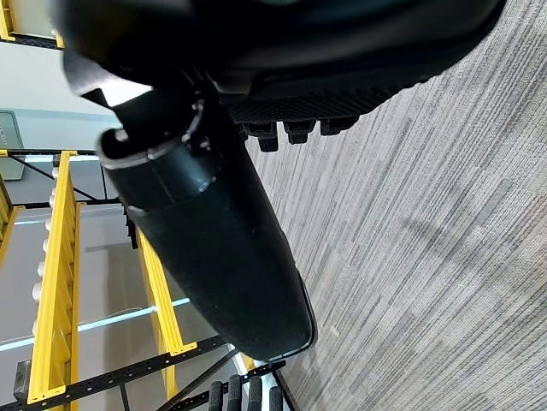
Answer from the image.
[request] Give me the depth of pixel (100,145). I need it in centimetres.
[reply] Around 6.3 centimeters.
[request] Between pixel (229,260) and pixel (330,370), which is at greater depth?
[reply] Pixel (330,370).
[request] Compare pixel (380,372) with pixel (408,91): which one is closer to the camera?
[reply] Pixel (408,91).
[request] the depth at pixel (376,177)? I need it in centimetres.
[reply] Around 80.4 centimeters.
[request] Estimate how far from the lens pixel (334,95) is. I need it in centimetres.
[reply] Around 6.4 centimeters.
